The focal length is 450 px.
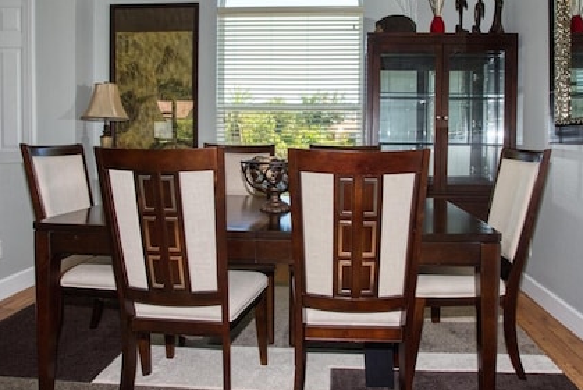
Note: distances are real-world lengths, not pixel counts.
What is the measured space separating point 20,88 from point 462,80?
3.57 m

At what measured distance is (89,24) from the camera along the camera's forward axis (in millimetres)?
3921

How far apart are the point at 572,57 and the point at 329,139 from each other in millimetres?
2011

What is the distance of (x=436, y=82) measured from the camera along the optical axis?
328 cm

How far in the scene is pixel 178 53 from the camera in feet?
12.9

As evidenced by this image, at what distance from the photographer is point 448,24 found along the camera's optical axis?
3606 millimetres

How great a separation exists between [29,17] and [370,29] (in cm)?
279

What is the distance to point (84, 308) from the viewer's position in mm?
2971

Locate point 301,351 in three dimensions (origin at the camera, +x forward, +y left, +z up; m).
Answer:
(1.59, -0.04, -0.53)

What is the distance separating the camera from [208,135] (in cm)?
400

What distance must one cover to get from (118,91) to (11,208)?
4.04 feet

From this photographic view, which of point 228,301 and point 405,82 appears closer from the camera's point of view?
point 228,301

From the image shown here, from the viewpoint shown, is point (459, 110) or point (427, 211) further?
point (459, 110)

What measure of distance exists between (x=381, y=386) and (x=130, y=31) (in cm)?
350

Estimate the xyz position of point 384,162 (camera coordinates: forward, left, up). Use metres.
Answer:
(1.35, -0.29, 0.10)

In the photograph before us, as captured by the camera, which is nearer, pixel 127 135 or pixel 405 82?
pixel 405 82

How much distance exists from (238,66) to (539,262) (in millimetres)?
2814

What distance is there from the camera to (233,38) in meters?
3.90

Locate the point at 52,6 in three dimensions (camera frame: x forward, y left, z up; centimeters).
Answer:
(369, 193, 154)

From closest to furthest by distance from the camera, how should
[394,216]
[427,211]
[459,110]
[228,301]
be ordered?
[394,216] < [228,301] < [427,211] < [459,110]

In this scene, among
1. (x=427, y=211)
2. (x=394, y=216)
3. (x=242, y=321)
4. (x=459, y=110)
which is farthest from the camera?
(x=459, y=110)

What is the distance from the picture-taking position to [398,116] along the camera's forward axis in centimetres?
344

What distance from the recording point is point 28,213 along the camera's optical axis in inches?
130
